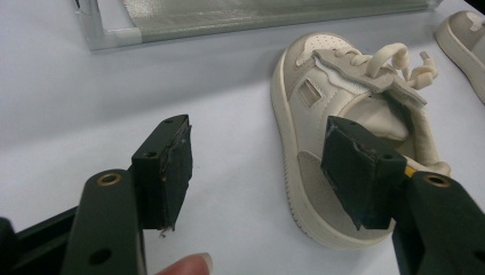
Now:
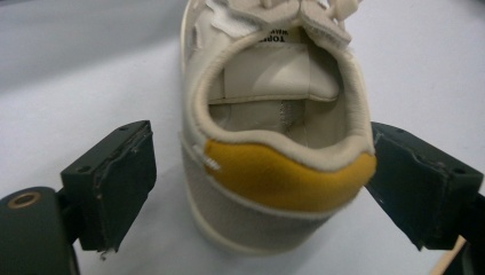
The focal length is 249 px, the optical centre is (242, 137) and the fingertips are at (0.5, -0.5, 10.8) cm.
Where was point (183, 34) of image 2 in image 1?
[282, 82]
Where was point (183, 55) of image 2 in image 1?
[285, 96]
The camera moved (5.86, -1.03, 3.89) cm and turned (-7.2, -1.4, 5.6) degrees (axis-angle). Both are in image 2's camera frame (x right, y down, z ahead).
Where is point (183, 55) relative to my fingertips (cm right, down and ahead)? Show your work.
In image 1: (285, 96)
Lens distortion: small
Without the rotation = (285, 96) rotated by (7.2, 1.4, -5.6) degrees = (287, 58)
Parallax in x = 287 − 183 = 104 px
Pixels from centre = 287 − 242 = 45 px
Depth = (focal length × move right − pixels from centre × move ahead) / parallax = (249 × 5.86 − 45 × 3.89) / 104 = (1459.14 − 175.05) / 104 = 1284.09 / 104 = 12.3 cm
Right of the camera = (x − centre x) × depth / focal length = (183 − 242) × 12.3 / 249 = -2.9 cm
Down from the camera = (y − centre y) × depth / focal length = (55 − 137) × 12.3 / 249 = -4.1 cm
Offset = (right, down, depth) − fingertips = (-2.9, -4.1, 12.3) − (0.5, -0.5, 10.8) = (-3.4, -3.6, 1.5) cm
Between the fingers? no
